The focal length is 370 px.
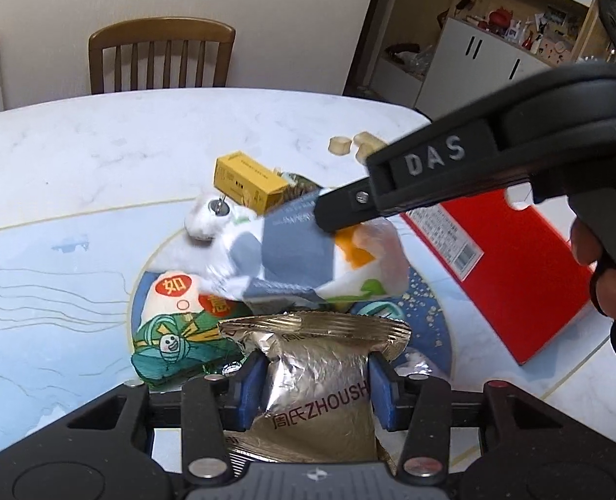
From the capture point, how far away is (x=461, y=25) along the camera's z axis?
80.82 inches

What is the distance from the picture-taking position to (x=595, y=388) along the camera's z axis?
269mm

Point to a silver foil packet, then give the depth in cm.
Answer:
(320, 387), 12.8 cm

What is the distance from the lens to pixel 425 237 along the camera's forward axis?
36.5 centimetres

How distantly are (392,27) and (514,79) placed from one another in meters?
1.360

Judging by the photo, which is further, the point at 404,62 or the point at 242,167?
the point at 404,62

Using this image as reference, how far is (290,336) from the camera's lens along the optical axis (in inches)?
5.56

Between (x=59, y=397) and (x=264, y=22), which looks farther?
(x=264, y=22)

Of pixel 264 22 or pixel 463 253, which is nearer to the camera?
pixel 463 253

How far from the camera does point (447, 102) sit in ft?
7.685

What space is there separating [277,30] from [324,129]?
0.874m

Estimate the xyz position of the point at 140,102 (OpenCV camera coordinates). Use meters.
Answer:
(-0.250, -0.224, 0.477)

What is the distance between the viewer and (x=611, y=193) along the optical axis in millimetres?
76

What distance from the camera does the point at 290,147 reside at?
455 mm

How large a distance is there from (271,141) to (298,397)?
383 mm

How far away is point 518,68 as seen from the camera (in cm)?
177.6

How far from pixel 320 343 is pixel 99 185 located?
303 millimetres

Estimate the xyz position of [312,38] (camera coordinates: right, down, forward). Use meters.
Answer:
(0.011, -0.789, 1.204)
